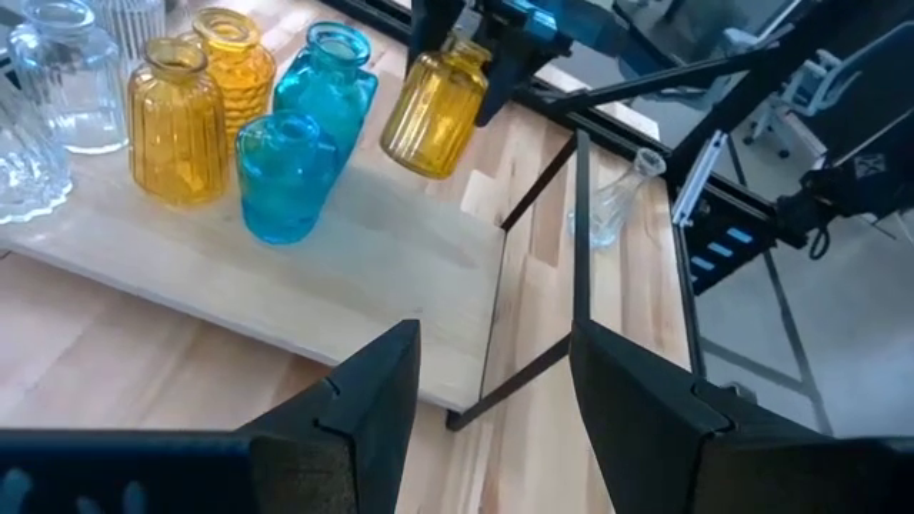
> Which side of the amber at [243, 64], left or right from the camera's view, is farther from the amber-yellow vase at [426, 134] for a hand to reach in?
left
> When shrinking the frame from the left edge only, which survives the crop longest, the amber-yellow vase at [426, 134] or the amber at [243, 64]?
the amber-yellow vase
